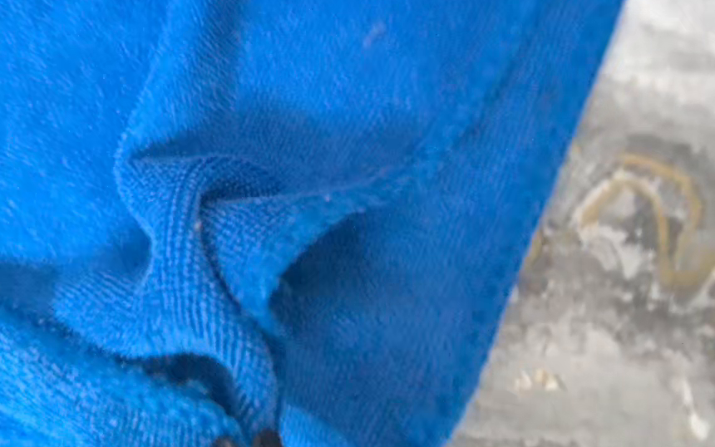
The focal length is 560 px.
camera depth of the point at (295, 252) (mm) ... 106
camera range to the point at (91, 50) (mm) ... 109
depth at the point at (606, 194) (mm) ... 116
